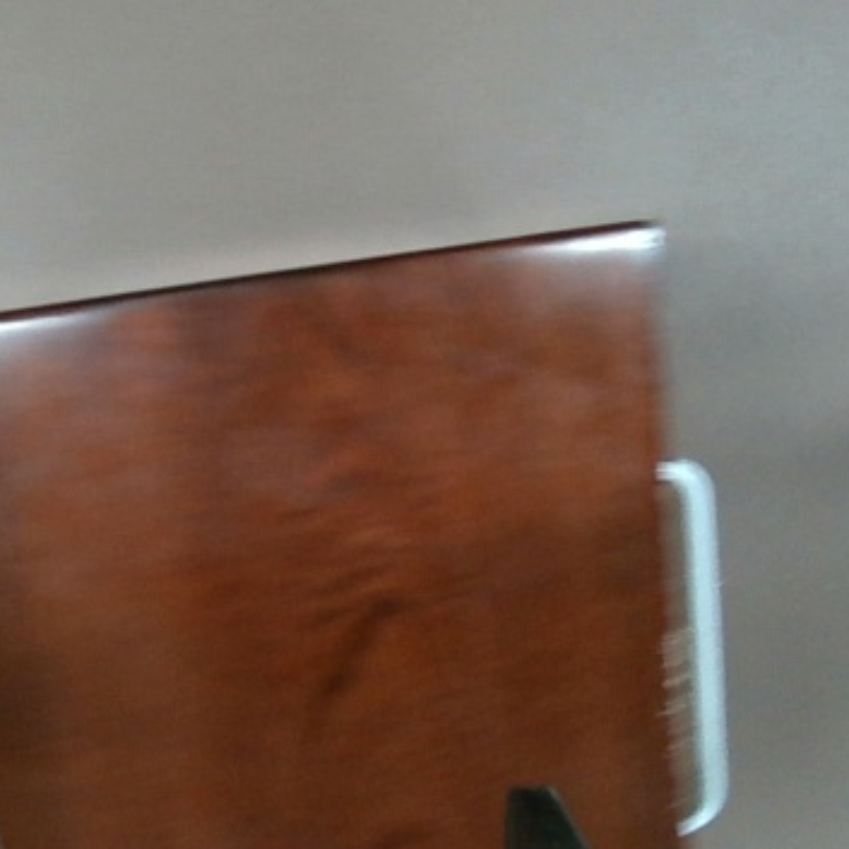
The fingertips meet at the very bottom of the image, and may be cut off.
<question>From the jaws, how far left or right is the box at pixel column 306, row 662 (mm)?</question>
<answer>right: 16 mm</answer>
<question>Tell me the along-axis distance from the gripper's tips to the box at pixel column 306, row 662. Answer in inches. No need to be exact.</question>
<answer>6 in</answer>
